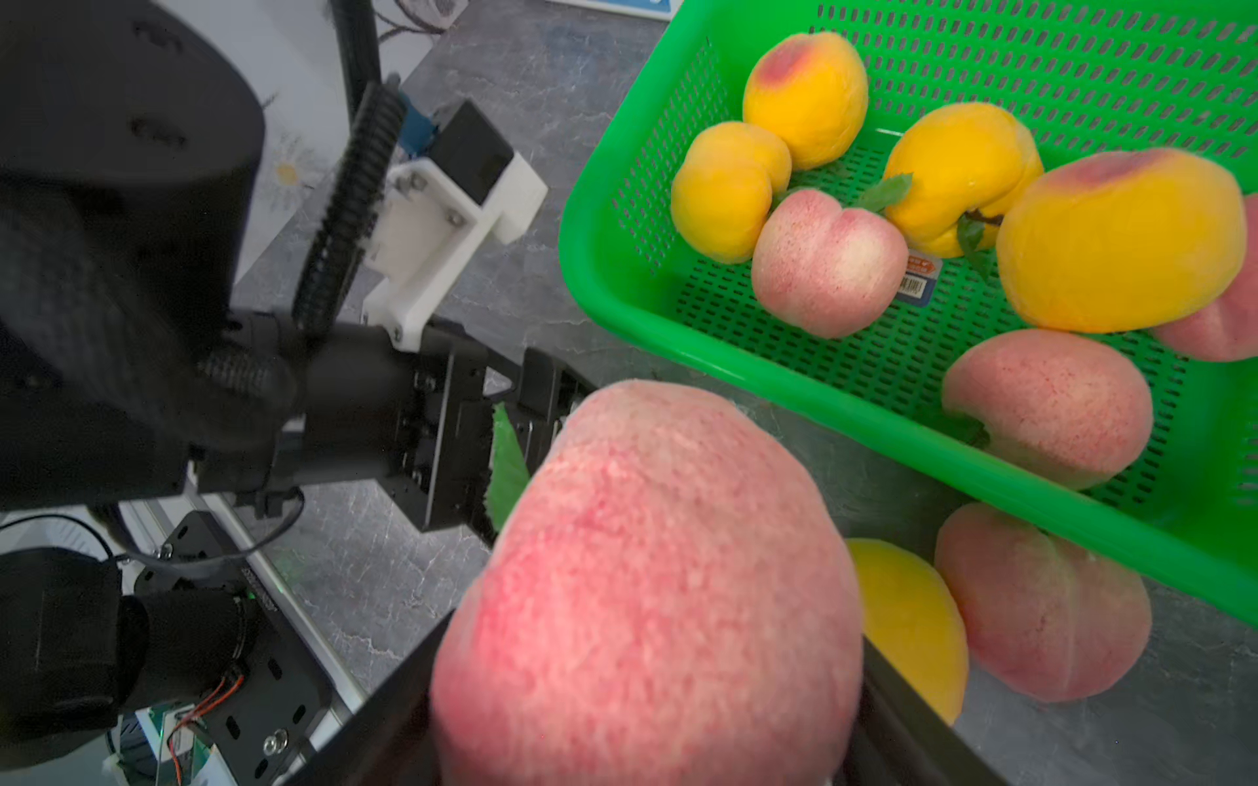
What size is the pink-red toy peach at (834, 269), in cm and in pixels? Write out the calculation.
True span ≈ 7.6 cm
Edges: (760, 236), (894, 296)
Span in the image = √((894 - 760)² + (296 - 236)²) = 147 px
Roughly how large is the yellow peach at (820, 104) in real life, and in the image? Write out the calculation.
True span ≈ 7.4 cm
Edges: (767, 52), (854, 137)
Span in the image = √((854 - 767)² + (137 - 52)²) = 122 px
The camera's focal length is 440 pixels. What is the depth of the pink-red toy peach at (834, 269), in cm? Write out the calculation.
Depth = focal length × true span / span in the image = 440 × 7.6 / 147 = 22.7 cm
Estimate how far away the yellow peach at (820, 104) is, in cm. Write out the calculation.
Depth = focal length × true span / span in the image = 440 × 7.4 / 122 = 26.7 cm
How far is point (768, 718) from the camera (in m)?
0.061
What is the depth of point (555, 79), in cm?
43.2
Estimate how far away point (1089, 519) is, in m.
0.153
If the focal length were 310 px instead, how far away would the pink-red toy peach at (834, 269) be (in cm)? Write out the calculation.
Depth = focal length × true span / span in the image = 310 × 7.6 / 147 = 16.0 cm
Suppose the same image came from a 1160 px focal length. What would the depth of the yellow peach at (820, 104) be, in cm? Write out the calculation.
Depth = focal length × true span / span in the image = 1160 × 7.4 / 122 = 70.4 cm
